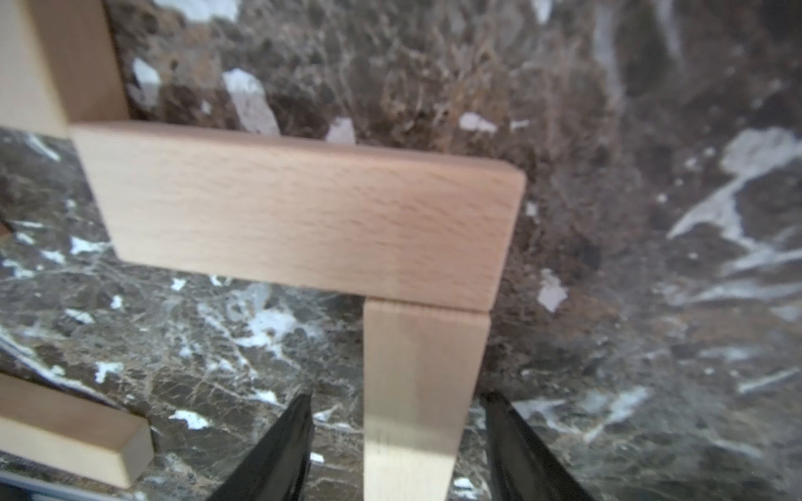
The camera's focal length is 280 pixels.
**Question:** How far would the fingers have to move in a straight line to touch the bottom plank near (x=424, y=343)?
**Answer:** 4.0 centimeters

